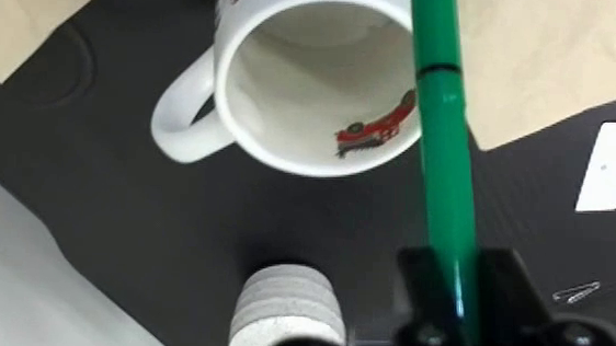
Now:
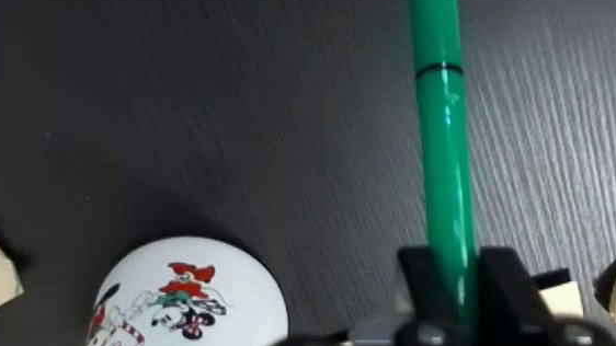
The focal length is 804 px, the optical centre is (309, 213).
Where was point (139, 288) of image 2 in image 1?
out of view
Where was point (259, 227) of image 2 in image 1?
out of view
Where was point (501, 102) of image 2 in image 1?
out of view
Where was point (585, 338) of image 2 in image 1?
on the gripper
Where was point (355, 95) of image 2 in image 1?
out of view
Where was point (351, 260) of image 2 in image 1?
out of view
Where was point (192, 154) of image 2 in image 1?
out of view
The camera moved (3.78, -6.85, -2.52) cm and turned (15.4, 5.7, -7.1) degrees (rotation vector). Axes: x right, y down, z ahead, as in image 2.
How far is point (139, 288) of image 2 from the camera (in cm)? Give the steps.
Match in image 1: out of view, so can't triangulate
Depth ≈ 37.7 cm
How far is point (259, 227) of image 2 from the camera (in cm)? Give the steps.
Match in image 1: out of view, so can't triangulate
Depth ≈ 41.2 cm
